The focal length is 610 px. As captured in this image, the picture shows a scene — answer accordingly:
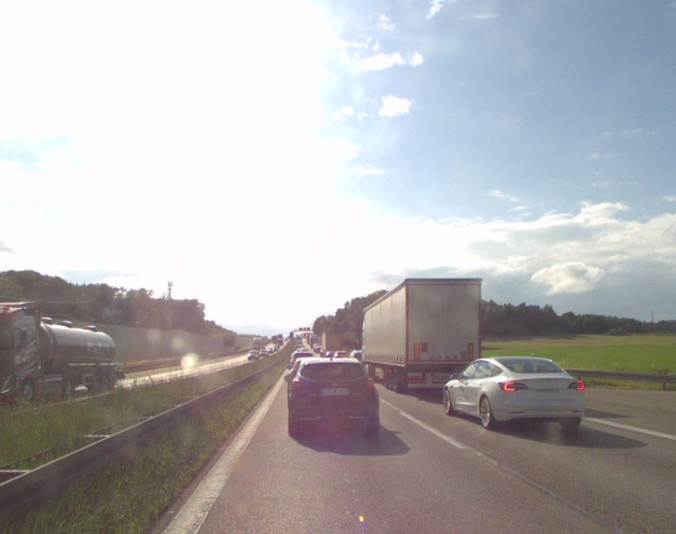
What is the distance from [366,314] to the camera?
3405cm

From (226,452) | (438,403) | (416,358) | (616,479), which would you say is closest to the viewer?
(616,479)

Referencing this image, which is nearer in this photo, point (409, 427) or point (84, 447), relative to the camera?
point (84, 447)

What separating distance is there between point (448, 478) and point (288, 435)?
4503 mm

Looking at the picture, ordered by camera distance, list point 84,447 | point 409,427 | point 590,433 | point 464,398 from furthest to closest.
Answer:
1. point 464,398
2. point 409,427
3. point 590,433
4. point 84,447

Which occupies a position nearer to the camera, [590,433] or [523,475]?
[523,475]

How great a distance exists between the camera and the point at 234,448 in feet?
31.7

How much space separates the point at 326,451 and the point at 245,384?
1279 cm

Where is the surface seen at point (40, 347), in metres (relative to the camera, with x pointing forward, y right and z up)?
(22.33, -11.35, -2.97)

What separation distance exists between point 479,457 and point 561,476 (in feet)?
4.72

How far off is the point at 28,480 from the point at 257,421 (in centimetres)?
965

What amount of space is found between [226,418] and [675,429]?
872 cm

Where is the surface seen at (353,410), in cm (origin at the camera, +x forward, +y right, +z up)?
(1097, 25, -258)

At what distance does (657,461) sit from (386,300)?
59.0ft

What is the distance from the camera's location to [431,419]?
13.8 meters

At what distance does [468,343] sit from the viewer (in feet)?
69.1

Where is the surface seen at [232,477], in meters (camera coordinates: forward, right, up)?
(7.26, -1.31, -2.57)

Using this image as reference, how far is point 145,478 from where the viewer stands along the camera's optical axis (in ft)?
19.2

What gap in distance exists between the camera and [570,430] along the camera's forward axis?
11722 mm

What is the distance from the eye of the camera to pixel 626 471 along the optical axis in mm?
7719

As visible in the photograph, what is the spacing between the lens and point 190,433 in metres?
8.57

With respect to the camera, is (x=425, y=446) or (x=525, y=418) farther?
(x=525, y=418)

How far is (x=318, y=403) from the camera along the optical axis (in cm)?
1105
